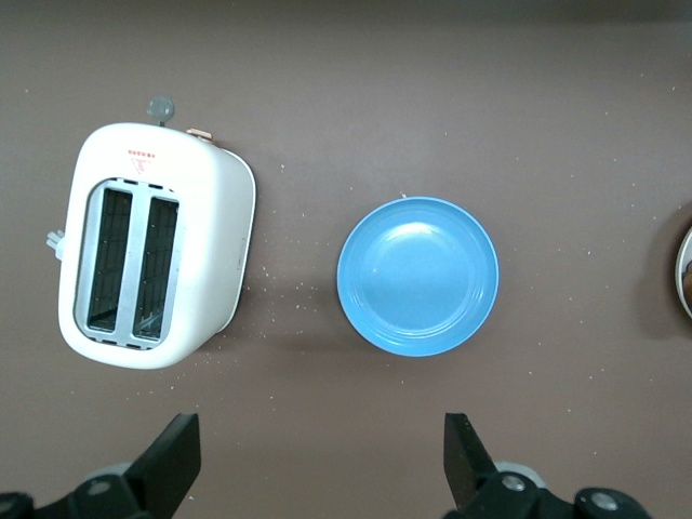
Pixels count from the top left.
**Question:** Would the gripper, opening to 10 centimeters, be too small for the blue plate seen at <418, 273>?
**Answer:** Yes

**Question:** The blue plate seen at <418, 273> is the destination. Which way should the white toaster be pushed: left or right?
**Answer:** Right

